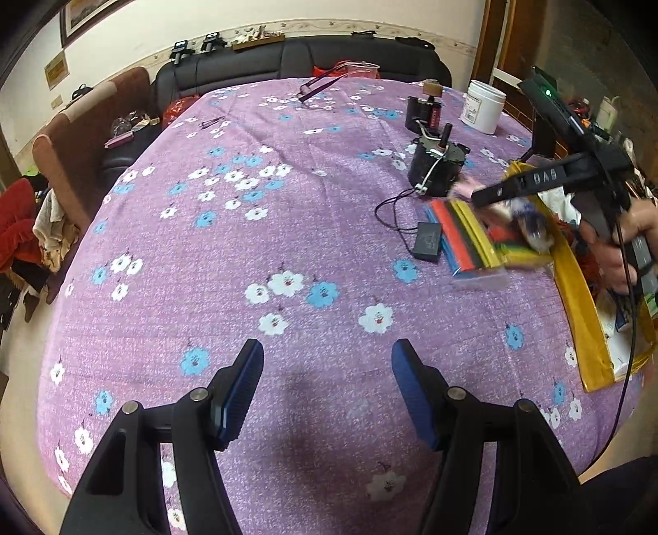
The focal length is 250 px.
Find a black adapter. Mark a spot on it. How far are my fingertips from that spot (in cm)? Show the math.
Where the fingertips would meet: at (327, 342), depth ≈ 13.1 cm
Black adapter: at (428, 247), depth ≈ 19.9 cm
Forward = object depth - fingertip depth = 19.9 - 13.1 = 6.8 cm
Right of the fingertips ≈ 8.4 cm
Down from the fingertips ≈ -5.9 cm
Total distance = sqrt(forward^2 + right^2 + down^2) = sqrt(6.8^2 + 8.4^2 + (-5.9)^2) = 12.3 cm
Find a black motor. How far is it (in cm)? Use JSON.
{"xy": [437, 168], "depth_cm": 23.0}
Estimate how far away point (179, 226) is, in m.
0.23
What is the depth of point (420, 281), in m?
0.20
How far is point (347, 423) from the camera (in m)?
0.14
